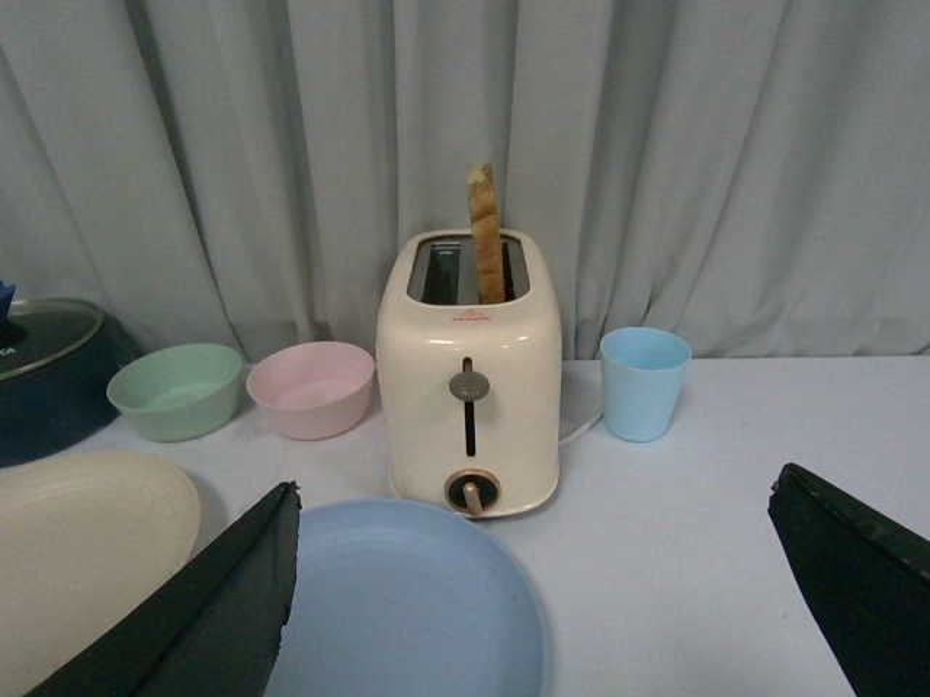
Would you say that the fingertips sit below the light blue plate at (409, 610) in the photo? No.
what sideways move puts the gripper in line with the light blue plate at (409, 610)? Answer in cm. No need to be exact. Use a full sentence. Lining my fingers up with the light blue plate at (409, 610) takes a sideways move of 4 cm left.
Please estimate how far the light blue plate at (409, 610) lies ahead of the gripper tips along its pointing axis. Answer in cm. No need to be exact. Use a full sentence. Along the gripper's pointing direction, the light blue plate at (409, 610) lies ahead of the fingertips by 16 cm.
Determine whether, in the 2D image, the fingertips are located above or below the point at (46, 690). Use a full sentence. The fingertips appear above the point at (46, 690) in the 2D image.
